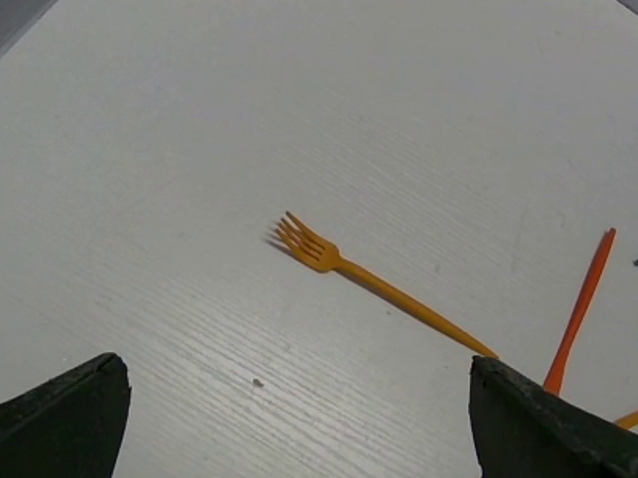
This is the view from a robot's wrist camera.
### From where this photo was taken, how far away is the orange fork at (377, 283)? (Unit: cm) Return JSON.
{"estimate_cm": 41.9}

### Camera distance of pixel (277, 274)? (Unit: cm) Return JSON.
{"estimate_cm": 40.4}

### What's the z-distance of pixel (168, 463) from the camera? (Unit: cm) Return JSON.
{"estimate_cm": 34.3}

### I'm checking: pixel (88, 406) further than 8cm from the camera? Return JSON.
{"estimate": true}

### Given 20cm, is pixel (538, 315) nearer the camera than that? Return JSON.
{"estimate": false}

